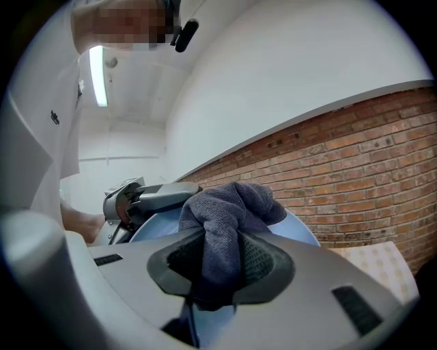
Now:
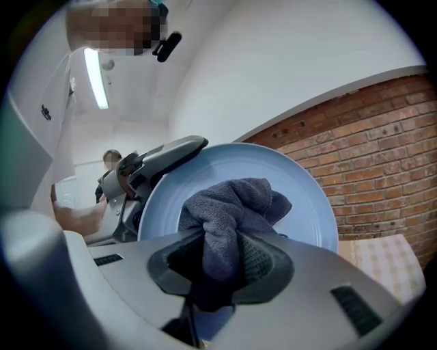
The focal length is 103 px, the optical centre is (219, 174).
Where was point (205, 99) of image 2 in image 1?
[204, 106]
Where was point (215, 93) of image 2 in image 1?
[214, 100]
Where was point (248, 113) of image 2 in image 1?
[245, 123]
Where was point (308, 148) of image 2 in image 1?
[301, 159]
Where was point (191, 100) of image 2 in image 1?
[190, 106]
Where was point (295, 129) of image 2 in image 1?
[289, 140]
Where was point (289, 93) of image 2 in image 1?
[286, 106]
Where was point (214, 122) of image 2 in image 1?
[211, 129]
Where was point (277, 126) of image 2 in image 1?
[272, 136]
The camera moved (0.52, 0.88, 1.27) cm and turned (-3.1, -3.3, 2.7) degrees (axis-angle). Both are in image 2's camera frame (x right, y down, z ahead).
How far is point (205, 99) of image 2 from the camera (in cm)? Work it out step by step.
Same point in image 1: (204, 106)
Lens distortion: too large to triangulate
Depth ≈ 110.2 cm
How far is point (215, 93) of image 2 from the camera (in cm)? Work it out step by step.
Same point in image 1: (214, 100)
Lens distortion: too large to triangulate
Depth ≈ 94.2 cm
